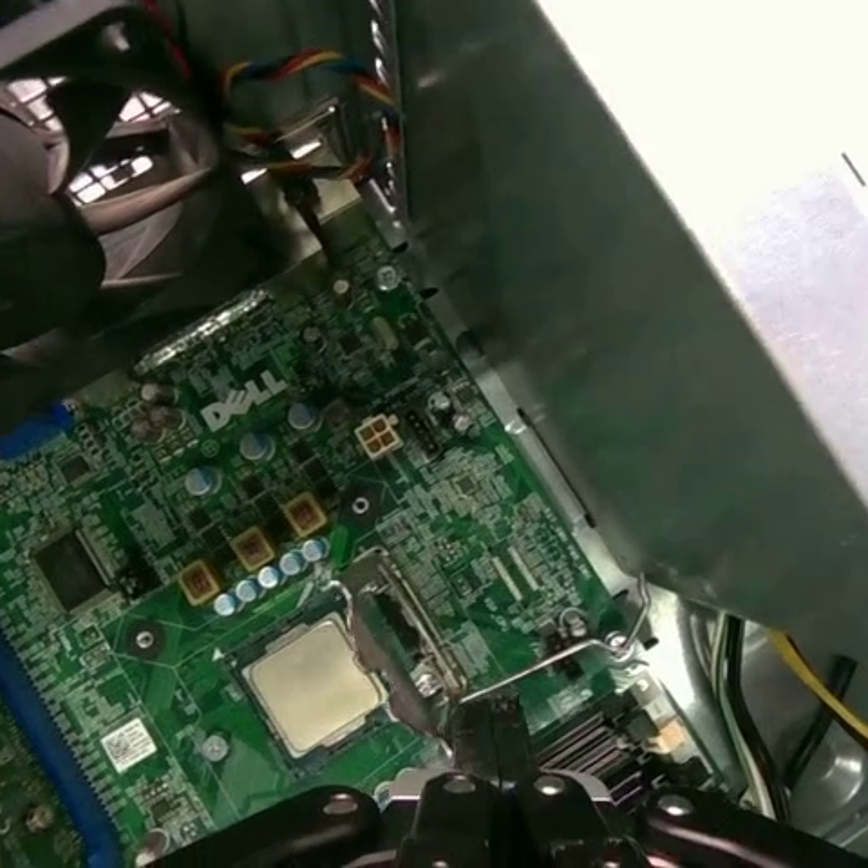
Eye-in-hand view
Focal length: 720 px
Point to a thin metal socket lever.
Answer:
(541, 662)
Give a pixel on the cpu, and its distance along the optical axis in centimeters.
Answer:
(310, 686), 21 cm
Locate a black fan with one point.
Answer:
(31, 201)
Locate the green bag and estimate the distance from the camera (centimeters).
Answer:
I'd need a view that shows the green bag, and this one doesn't.
